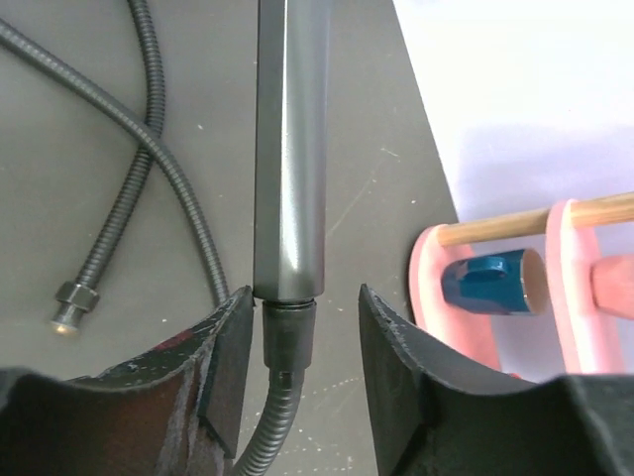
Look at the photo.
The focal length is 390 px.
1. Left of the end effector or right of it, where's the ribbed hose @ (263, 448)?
Left!
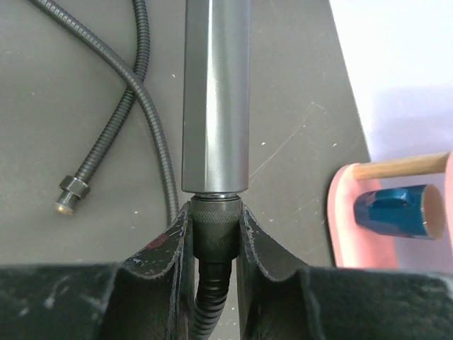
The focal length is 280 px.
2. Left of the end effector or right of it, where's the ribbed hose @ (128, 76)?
Left!
